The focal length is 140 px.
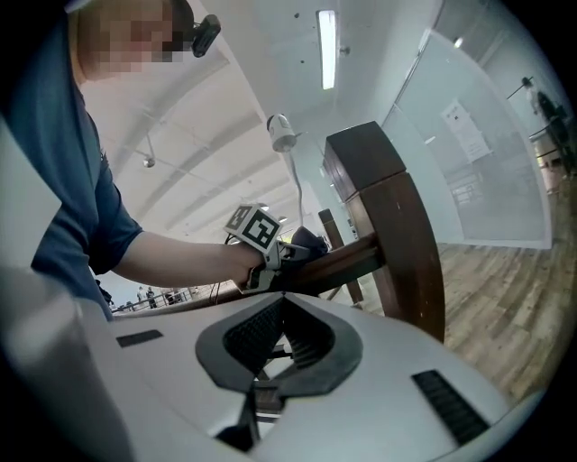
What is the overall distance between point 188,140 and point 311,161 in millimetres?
2679

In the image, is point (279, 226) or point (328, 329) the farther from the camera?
point (279, 226)

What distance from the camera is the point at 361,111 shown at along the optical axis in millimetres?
2137

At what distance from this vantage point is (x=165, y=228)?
442.2cm

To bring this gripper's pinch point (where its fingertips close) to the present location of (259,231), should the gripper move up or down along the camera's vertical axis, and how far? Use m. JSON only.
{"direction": "up", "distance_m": 0.048}

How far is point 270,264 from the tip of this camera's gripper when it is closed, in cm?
15.6

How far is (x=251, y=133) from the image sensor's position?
280.3 centimetres

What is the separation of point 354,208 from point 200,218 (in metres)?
5.904

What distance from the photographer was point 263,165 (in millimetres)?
4117

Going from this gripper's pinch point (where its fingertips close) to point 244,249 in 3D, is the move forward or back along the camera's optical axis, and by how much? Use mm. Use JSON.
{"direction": "forward", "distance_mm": 146}

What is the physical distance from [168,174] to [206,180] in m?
1.055

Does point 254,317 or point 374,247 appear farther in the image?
point 374,247

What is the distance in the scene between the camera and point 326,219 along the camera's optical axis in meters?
1.615

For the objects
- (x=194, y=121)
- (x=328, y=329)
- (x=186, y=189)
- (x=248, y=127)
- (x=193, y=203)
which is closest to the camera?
(x=328, y=329)

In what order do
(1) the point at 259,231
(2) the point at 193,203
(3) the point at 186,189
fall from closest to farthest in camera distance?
(1) the point at 259,231 → (3) the point at 186,189 → (2) the point at 193,203

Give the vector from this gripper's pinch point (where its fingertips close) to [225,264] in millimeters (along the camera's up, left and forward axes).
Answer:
(-15, 108, 133)

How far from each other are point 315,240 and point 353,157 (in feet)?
0.715

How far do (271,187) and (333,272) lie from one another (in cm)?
543.8

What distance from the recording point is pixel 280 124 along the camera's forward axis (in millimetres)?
326

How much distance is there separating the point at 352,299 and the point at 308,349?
72.74 inches

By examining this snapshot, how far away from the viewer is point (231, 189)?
4410mm

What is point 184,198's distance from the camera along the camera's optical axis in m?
3.652

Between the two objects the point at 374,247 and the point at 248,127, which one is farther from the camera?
the point at 248,127

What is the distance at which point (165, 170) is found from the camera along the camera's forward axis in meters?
2.470

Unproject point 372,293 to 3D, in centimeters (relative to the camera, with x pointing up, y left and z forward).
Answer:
(-92.9, -122.2, 165.4)

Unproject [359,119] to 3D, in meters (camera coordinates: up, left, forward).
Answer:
(2.396, -1.588, 2.326)

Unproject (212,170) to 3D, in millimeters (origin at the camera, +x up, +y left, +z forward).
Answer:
(1587, 2057, 3340)
